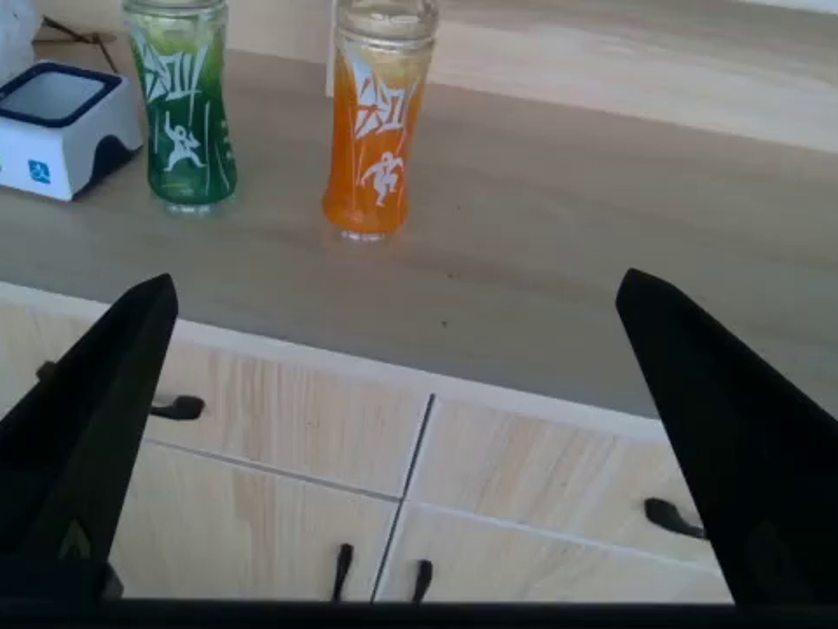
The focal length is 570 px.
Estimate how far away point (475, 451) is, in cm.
41.0
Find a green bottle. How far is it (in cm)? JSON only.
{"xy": [177, 27], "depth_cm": 35.3}
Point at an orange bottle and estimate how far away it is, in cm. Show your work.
Pixel: (374, 140)
Edge pixels: (333, 115), (417, 121)
Span in the image = √((417 − 333)² + (121 − 115)²) = 84 px
Physical span ≈ 5.6 cm
Depth = focal length × physical span / span in the image = 570 × 5.6 / 84 = 38.0 cm
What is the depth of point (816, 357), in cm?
42.8
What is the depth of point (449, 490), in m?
0.449
